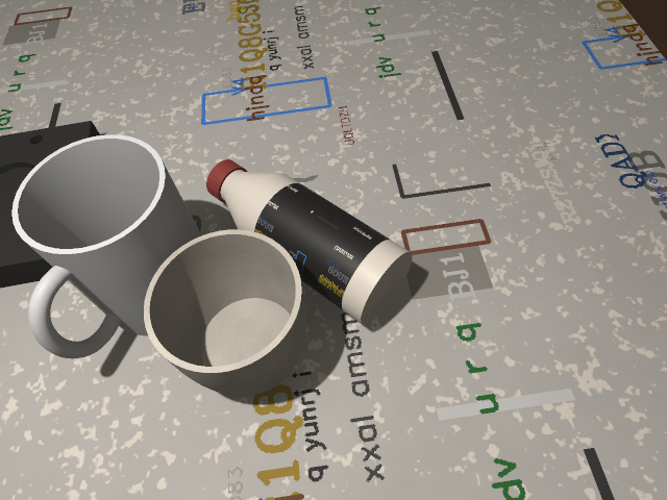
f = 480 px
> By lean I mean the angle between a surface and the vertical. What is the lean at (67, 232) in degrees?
About 0°
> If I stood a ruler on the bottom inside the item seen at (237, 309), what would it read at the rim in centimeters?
About 6.8 cm
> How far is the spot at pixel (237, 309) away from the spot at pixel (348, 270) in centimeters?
About 9.1 cm
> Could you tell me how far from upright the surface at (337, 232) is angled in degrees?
About 89°
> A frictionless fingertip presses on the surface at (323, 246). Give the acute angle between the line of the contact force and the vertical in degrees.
About 24°
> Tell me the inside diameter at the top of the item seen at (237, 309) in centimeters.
About 7.9 cm
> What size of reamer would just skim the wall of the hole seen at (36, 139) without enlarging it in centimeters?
About 1.0 cm
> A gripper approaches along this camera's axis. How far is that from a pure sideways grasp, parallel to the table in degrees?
About 58°
